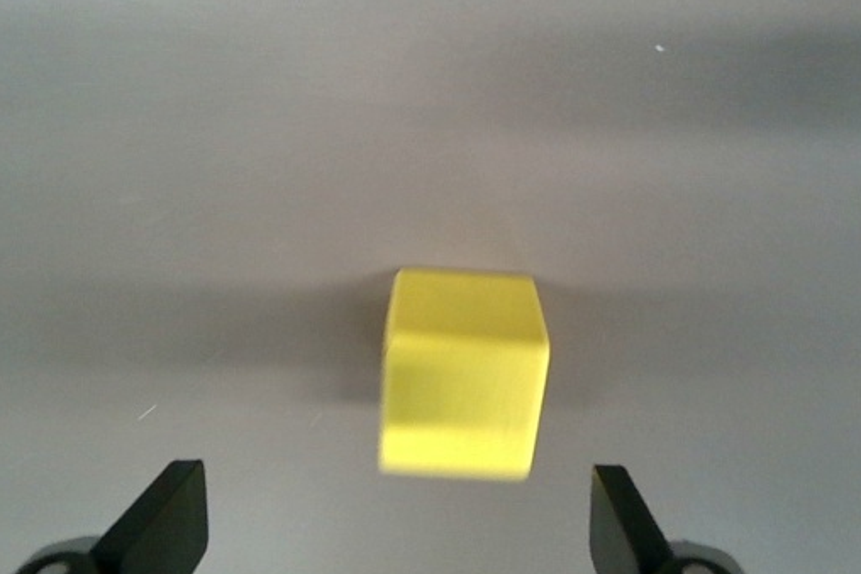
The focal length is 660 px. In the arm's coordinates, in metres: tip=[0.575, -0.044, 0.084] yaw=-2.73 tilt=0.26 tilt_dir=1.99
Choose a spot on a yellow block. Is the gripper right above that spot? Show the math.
Yellow block: at (465, 337)
Spot straight below the gripper: (411, 389)
Gap right in the image ≈ 0.018 m
Gap up in the image ≈ 0.015 m
Image right, in the arm's axes = (cos(yaw), sin(yaw)) = (cos(-2.73), sin(-2.73)) = (-0.916, -0.400)
Image up, in the arm's axes = (-sin(yaw), cos(yaw)) = (0.400, -0.916)
Move = gap right * image right + gap up * image up = 0.018 * (-0.916, -0.400) + 0.015 * (0.400, -0.916) = (-0.010, -0.021) m
New position = tip + move = (0.575, -0.044) + (-0.010, -0.021) = (0.565, -0.065) m
Distance to move = sqrt((-0.010)^2 + (-0.021)^2) = 0.023 m
Lined up (within 0.02 m)? 0.023 >= 0.02, so no
